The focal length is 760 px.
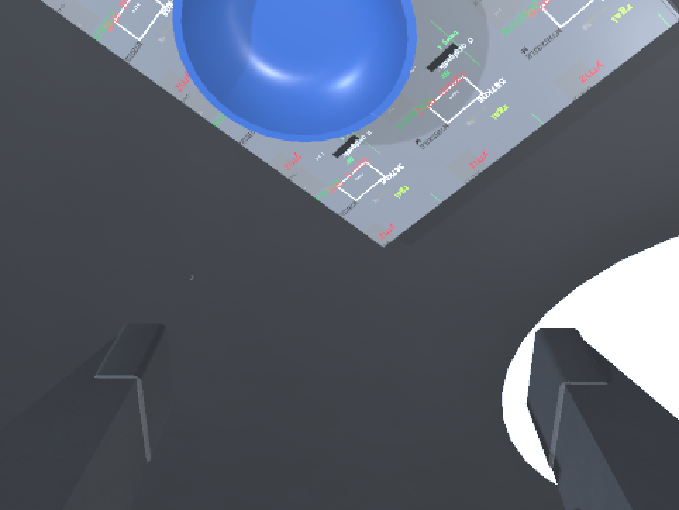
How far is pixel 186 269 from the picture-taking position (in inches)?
14.92

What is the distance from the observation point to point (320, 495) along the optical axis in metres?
0.517

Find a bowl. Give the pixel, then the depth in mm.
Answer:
[295,37], 274 mm

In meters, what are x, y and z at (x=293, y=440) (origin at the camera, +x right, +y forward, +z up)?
(-0.029, 0.474, -0.116)

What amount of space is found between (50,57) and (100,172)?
2.22 inches

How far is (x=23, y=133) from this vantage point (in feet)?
1.086

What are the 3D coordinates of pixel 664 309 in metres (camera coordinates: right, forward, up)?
(0.154, 0.361, -0.026)

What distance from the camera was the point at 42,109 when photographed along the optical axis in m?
0.322

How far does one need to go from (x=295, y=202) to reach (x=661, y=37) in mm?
160

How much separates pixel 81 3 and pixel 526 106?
0.546ft

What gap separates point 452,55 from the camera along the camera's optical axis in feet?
0.911

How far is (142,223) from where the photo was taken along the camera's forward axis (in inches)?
14.19

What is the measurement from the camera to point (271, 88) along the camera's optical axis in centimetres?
28.4

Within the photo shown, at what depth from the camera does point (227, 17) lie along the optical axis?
0.270 m

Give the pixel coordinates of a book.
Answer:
(459, 88)
